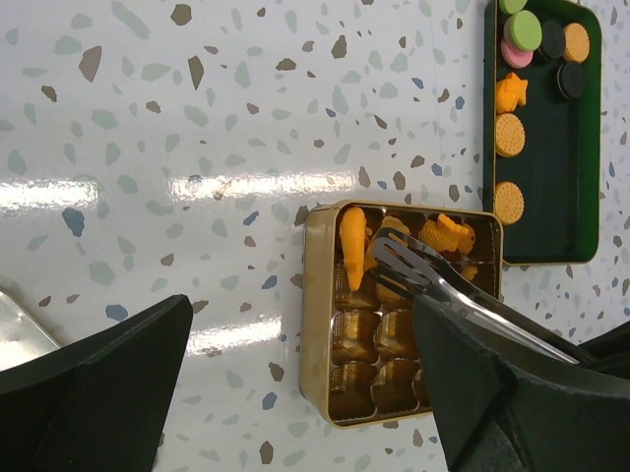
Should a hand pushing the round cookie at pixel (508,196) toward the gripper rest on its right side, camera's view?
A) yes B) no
A

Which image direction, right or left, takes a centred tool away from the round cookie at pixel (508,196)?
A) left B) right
A

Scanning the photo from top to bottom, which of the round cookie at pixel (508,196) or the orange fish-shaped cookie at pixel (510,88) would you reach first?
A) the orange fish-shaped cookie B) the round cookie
A

